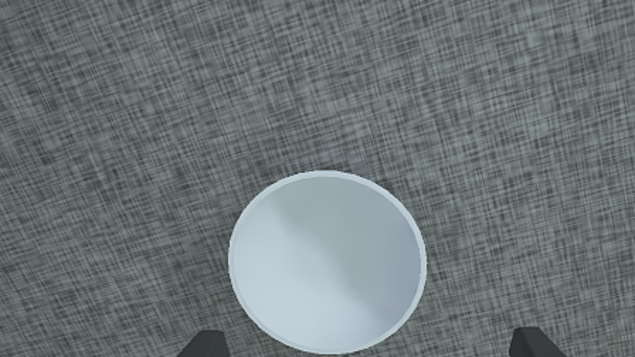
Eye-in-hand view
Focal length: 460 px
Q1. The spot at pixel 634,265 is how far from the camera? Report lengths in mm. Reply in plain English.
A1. The distance between the lens and the spot at pixel 634,265 is 248 millimeters.

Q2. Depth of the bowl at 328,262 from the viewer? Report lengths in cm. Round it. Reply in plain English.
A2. The depth of the bowl at 328,262 is 27 centimeters.

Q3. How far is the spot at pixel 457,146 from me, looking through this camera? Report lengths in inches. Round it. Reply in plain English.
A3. The spot at pixel 457,146 appears at a camera distance of 10 inches.

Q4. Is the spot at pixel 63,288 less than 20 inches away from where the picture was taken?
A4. Yep.

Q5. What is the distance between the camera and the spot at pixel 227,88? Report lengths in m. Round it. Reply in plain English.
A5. Relative to the camera, the spot at pixel 227,88 sits at a depth of 0.26 meters.

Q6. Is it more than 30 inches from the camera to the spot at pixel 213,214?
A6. Nope.

